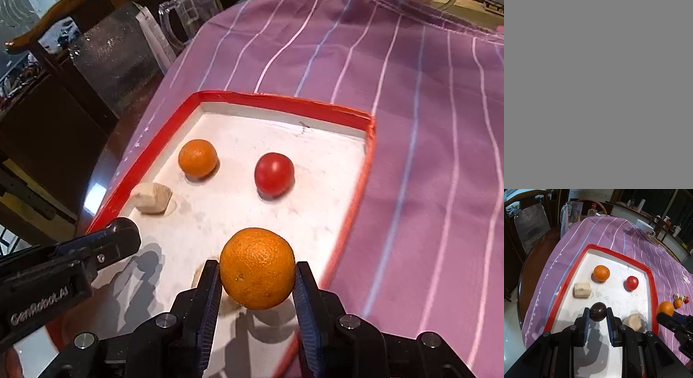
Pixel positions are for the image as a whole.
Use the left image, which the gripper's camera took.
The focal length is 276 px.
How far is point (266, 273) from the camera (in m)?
0.104
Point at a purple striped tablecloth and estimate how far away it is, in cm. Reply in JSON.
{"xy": [460, 120], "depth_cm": 21.0}
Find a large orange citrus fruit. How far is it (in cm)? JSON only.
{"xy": [258, 268], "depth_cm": 10.4}
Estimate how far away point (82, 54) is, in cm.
47.5
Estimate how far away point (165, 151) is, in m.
0.282
